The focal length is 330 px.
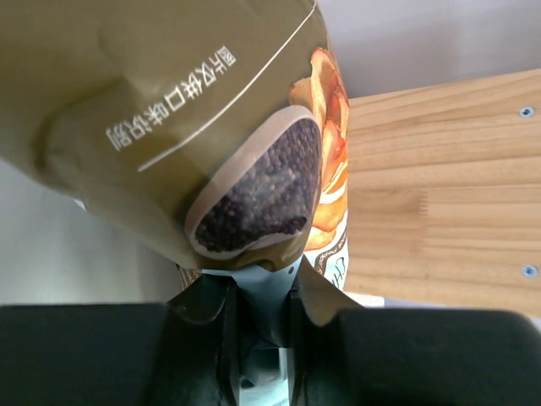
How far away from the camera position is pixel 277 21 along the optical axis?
0.298 feet

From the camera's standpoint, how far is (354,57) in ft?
1.382

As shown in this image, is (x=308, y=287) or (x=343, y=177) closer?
(x=308, y=287)

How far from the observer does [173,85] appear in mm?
70

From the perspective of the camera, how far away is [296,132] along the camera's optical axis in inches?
3.48

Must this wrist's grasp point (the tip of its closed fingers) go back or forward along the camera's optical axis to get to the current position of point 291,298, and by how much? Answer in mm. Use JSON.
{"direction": "back", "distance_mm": 59}

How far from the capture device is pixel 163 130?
0.229ft

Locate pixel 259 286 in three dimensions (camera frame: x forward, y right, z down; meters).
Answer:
(0.093, -0.004, 0.023)

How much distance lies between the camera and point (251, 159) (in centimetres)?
8.0

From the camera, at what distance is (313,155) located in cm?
9.5

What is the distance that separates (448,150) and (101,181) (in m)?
0.296

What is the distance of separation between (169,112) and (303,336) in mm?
56

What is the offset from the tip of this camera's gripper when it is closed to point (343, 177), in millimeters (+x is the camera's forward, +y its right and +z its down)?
(4, 35, -33)

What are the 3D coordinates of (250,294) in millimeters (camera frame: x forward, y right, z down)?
(96, -6, 26)

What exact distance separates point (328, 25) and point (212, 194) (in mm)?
346

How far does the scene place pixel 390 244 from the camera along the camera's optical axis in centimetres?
30.7

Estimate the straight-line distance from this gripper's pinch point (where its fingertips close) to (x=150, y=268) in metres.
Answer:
0.084

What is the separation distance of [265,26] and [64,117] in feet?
0.177

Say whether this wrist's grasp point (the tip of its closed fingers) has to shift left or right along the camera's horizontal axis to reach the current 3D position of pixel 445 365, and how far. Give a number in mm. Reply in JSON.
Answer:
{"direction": "right", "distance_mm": 18}

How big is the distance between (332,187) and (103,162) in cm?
9.5

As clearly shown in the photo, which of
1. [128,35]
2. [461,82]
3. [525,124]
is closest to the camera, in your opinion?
[128,35]

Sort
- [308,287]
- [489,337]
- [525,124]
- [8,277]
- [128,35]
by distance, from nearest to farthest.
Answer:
[489,337] → [128,35] → [308,287] → [8,277] → [525,124]

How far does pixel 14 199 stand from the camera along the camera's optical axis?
0.134 m

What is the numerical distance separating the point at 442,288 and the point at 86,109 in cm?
29.7

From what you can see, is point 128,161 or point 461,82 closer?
point 128,161

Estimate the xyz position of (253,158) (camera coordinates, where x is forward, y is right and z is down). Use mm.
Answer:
(80, -5, -12)

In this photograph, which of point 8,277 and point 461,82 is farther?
point 461,82
